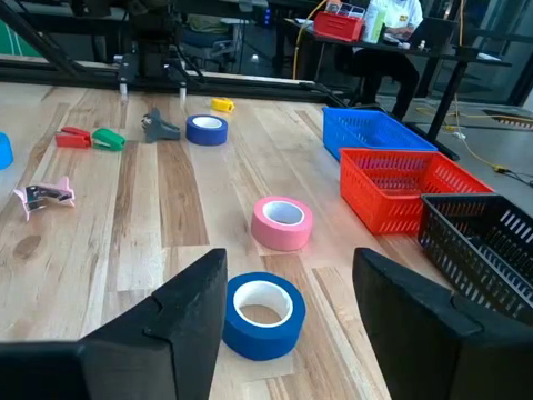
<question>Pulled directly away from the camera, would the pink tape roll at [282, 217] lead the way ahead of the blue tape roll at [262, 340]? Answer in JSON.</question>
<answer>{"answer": "yes"}</answer>
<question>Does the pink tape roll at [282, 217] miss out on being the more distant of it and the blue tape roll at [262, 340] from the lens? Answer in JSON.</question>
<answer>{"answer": "no"}</answer>
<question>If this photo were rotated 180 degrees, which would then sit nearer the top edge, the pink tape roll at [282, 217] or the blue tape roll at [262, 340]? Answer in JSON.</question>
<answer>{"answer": "the blue tape roll"}</answer>
